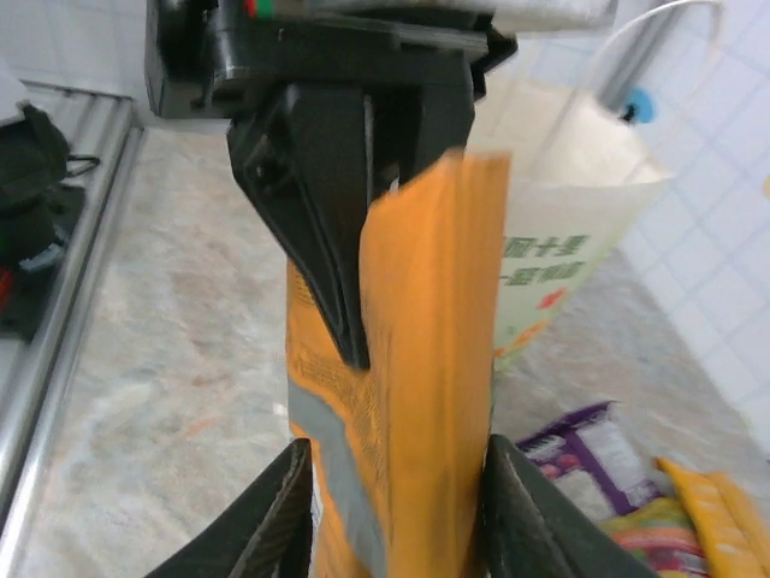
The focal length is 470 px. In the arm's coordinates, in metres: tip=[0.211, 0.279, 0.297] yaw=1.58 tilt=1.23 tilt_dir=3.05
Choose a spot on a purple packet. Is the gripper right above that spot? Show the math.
Purple packet: at (581, 450)
Where the gripper would land: (399, 461)
Error right in the picture ≈ 0.245 m
Error up in the picture ≈ 0.150 m
Picture right, in the arm's axes = (cos(yaw), sin(yaw)) = (cos(1.58), sin(1.58)) = (-0.009, 1.000)
Picture up, in the arm's axes = (-sin(yaw), cos(yaw)) = (-1.000, -0.009)
Move = error right × picture right + error up × picture up = 0.245 × (-0.009, 1.000) + 0.150 × (-1.000, -0.009) = (-0.152, 0.244) m
Target = tip + move = (0.211, 0.279) + (-0.152, 0.244) = (0.059, 0.523) m
Distance to move = √((-0.152)² + 0.244²) = 0.287 m
Lined up (within 0.02 m)? 0.287 ≥ 0.02, so no
